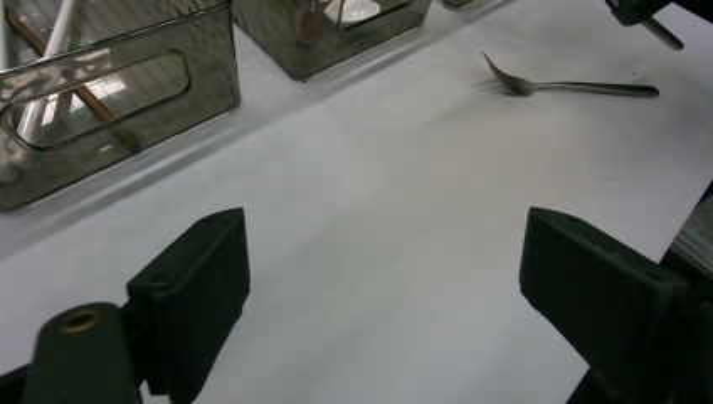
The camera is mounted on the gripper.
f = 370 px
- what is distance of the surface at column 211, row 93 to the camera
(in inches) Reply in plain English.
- The camera is 8.9 inches from the surface at column 211, row 93.
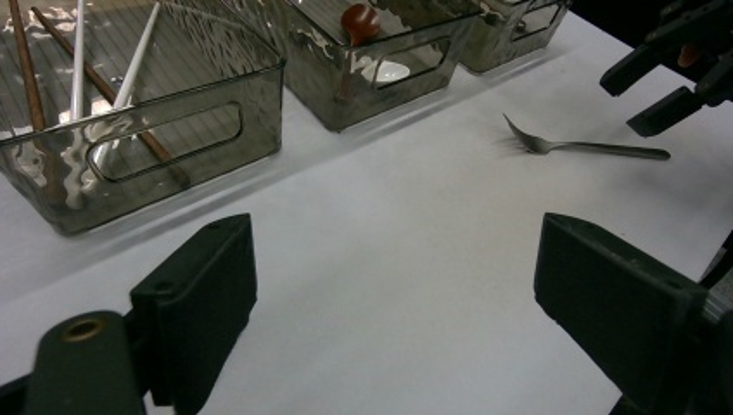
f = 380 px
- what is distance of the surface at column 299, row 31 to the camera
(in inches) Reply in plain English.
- The camera is 10.9 inches from the surface at column 299, row 31.
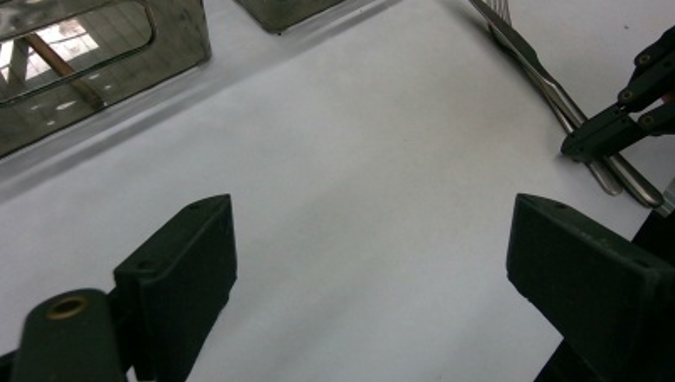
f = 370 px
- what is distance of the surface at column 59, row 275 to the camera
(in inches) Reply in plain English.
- The camera is 6.7 inches from the surface at column 59, row 275.
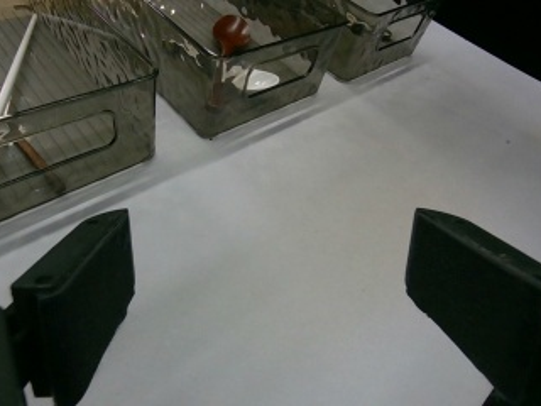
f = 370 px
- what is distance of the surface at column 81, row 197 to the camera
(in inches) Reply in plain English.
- The camera is 9.6 inches from the surface at column 81, row 197.
